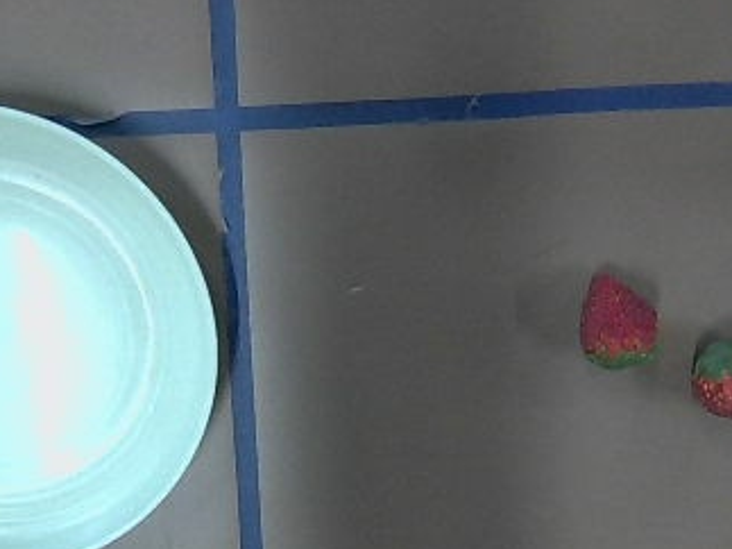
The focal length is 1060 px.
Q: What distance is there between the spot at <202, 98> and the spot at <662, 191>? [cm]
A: 19.2 centimetres
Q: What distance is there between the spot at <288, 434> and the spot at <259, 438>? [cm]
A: 1.3 centimetres
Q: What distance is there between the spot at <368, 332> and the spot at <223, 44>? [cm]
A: 13.2 centimetres
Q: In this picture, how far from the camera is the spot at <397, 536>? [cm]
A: 47.0 centimetres
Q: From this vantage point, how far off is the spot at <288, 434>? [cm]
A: 45.8 centimetres
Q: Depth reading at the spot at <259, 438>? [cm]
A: 45.8 centimetres
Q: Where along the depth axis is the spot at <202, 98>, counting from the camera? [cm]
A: 42.9 centimetres
